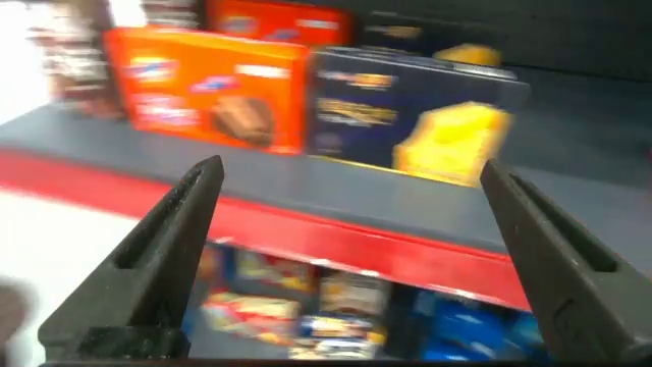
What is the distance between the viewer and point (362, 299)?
0.55m

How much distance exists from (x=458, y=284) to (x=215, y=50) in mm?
279

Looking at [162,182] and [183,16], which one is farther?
[183,16]

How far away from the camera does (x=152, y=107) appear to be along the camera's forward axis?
32.2cm

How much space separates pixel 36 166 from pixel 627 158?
631 mm

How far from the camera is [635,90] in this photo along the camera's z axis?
1.409ft

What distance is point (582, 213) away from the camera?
30.2 centimetres

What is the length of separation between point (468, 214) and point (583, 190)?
0.15m

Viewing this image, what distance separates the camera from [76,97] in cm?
33.3

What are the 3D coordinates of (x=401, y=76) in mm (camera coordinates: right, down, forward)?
(61, -93, 264)

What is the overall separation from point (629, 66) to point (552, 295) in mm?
503

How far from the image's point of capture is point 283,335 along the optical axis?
522 millimetres

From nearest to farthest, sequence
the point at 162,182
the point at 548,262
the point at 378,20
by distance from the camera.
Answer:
the point at 548,262 → the point at 162,182 → the point at 378,20

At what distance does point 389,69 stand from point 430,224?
0.13 metres

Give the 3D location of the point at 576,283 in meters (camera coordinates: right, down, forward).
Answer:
(0.057, 0.021, 0.075)

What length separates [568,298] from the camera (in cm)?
7.8

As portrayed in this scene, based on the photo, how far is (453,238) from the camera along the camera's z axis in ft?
0.86

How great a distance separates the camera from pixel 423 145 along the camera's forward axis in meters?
0.30

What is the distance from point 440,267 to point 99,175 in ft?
0.98

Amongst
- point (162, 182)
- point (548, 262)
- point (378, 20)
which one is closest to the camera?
point (548, 262)

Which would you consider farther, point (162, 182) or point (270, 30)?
point (270, 30)

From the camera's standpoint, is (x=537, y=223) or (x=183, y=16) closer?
(x=537, y=223)

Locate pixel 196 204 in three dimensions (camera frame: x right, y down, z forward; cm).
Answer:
(-3.8, 0.3, 9.8)
